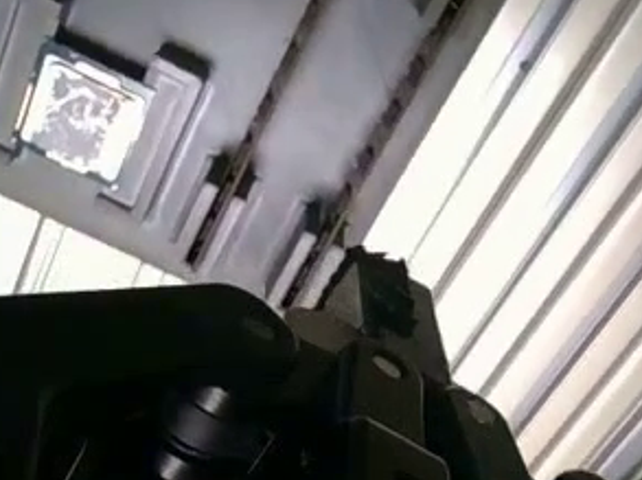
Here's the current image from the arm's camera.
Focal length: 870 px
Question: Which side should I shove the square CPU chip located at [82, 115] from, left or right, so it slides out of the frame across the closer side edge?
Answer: Right.

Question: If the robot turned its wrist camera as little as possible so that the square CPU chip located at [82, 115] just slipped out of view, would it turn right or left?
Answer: Right.

